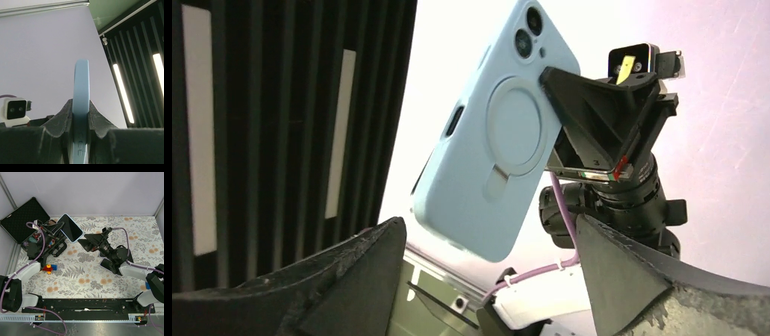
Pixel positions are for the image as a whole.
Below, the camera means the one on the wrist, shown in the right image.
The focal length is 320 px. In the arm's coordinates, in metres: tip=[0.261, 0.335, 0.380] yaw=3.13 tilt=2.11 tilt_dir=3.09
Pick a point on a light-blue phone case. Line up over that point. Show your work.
Light-blue phone case: at (502, 143)
Spot straight below the gripper: (490, 222)
Gap right in the image: about 0.046 m
Gap up in the image: about -0.005 m, after correcting for the viewing angle (in raw pixels, the point is above the landing spot)
Image right, in the arm's axes = (cos(yaw), sin(yaw)) = (cos(3.13), sin(3.13)) = (-1.000, 0.012)
Image up, in the arm's axes = (-sin(yaw), cos(yaw)) = (-0.012, -1.000)
Move = gap right * image right + gap up * image up = 0.046 * (-1.000, 0.012) + (-0.005) * (-0.012, -1.000) = (-0.046, 0.006) m
New position = tip + move = (0.261, 0.335) + (-0.046, 0.006) = (0.215, 0.341) m
Distance to move = sqrt((-0.046)^2 + 0.006^2) = 0.046 m
Lined up before moving (within 0.02 m)? 0.046 >= 0.02, so no
